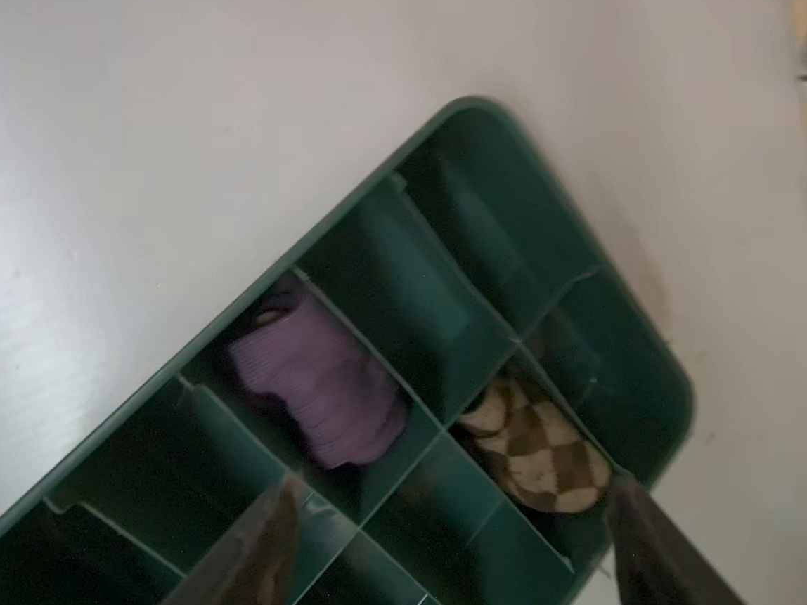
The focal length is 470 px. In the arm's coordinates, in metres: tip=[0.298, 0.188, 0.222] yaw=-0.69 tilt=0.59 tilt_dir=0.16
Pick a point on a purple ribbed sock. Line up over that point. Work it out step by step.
Purple ribbed sock: at (325, 396)
Where the gripper would land: (323, 341)
Offset right in the picture ≈ 0.000 m
Offset up in the picture ≈ -0.026 m
Picture right, in the arm's axes = (cos(yaw), sin(yaw)) = (cos(-0.69), sin(-0.69)) = (0.771, -0.637)
Picture up, in the arm's axes = (-sin(yaw), cos(yaw)) = (0.637, 0.771)
Move = offset right × picture right + offset up × picture up = 0.000 × (0.771, -0.637) + (-0.026) × (0.637, 0.771) = (-0.017, -0.020) m
Target = tip + move = (0.298, 0.188) + (-0.017, -0.020) = (0.281, 0.168) m
Distance to move = √((-0.017)² + (-0.020)²) = 0.026 m
Lined up to begin with (within 0.02 m)? 0.026 ≥ 0.02, so no
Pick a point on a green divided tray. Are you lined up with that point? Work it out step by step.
Green divided tray: at (420, 301)
Where the gripper would land: (323, 341)
Offset right in the picture ≈ 0.071 m
Offset up in the picture ≈ 0.007 m
Picture right, in the arm's axes = (cos(yaw), sin(yaw)) = (cos(-0.69), sin(-0.69)) = (0.771, -0.637)
Picture up, in the arm's axes = (-sin(yaw), cos(yaw)) = (0.637, 0.771)
Move = offset right × picture right + offset up × picture up = 0.071 × (0.771, -0.637) + 0.007 × (0.637, 0.771) = (0.059, -0.040) m
Target = tip + move = (0.298, 0.188) + (0.059, -0.040) = (0.357, 0.148) m
Distance to move = √(0.059² + (-0.040)²) = 0.071 m
Lined up (within 0.02 m)? 0.071 ≥ 0.02, so no
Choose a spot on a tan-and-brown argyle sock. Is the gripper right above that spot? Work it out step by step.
Tan-and-brown argyle sock: at (543, 447)
Where the gripper would land: (323, 341)
Offset right in the picture ≈ 0.121 m
Offset up in the picture ≈ -0.067 m
Picture right, in the arm's axes = (cos(yaw), sin(yaw)) = (cos(-0.69), sin(-0.69)) = (0.771, -0.637)
Picture up, in the arm's axes = (-sin(yaw), cos(yaw)) = (0.637, 0.771)
Move = offset right × picture right + offset up × picture up = 0.121 × (0.771, -0.637) + (-0.067) × (0.637, 0.771) = (0.051, -0.129) m
Target = tip + move = (0.298, 0.188) + (0.051, -0.129) = (0.349, 0.059) m
Distance to move = √(0.051² + (-0.129)²) = 0.139 m
Lined up (within 0.02 m)? 0.139 ≥ 0.02, so no
